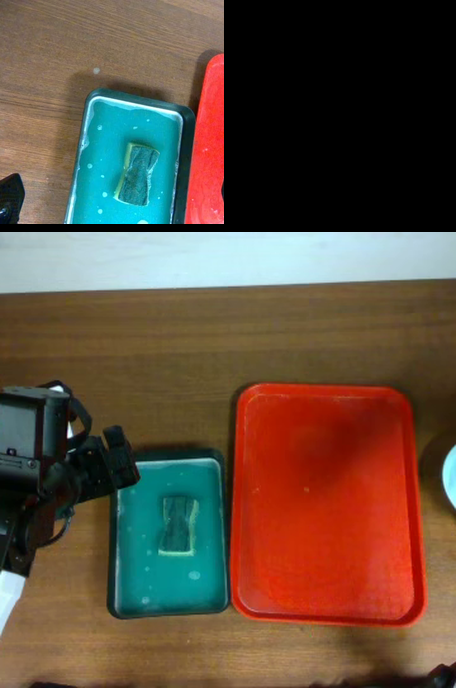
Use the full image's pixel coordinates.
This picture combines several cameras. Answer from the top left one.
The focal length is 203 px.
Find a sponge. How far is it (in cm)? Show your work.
Location: (137, 174)
Endpoints: (129, 204), (143, 145)
Apparent size = sqrt((143 - 129)^2 + (204 - 145)^2) = 61 px
Actual size: about 9.6 cm
Distance from the camera = focal length * actual size / apparent size = 203 * 9.6 / 61 = 31.9 cm
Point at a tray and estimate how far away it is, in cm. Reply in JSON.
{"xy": [106, 143], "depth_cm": 33.8}
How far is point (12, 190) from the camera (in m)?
0.087
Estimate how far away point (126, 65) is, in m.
0.374
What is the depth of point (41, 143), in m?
0.321
